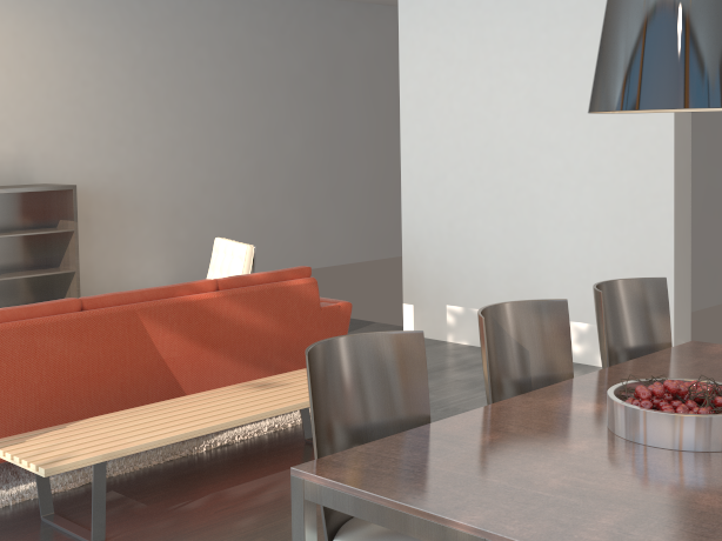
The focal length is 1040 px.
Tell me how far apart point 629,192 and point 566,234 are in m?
0.56

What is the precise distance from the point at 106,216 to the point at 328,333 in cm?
508

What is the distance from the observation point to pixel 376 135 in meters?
12.8

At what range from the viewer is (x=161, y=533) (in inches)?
164

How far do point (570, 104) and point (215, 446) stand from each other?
3316 mm

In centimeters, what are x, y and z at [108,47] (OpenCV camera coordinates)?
(-247, -218, 1000)

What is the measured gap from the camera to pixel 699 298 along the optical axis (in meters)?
9.03

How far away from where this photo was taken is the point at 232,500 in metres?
4.53

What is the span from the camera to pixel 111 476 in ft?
15.9

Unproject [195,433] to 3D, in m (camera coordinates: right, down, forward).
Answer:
(-0.68, 0.67, 4.32)

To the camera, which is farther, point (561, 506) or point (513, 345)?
point (513, 345)

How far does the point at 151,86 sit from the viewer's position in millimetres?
10389

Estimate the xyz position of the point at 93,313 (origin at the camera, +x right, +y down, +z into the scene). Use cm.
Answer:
(-118, 19, 459)

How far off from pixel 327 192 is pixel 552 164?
18.1 feet

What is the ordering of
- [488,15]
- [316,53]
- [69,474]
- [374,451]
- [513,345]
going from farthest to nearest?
1. [316,53]
2. [488,15]
3. [69,474]
4. [513,345]
5. [374,451]

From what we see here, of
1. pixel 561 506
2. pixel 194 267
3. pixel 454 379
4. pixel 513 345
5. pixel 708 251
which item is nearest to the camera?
pixel 561 506

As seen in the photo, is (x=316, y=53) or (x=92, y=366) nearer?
(x=92, y=366)

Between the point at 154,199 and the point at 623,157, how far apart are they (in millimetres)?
5410

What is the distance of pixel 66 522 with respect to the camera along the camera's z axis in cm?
425

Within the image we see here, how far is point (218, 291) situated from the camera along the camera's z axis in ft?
16.8

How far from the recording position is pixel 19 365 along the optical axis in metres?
4.38

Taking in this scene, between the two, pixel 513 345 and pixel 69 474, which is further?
pixel 69 474

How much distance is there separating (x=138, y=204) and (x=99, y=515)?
668 centimetres
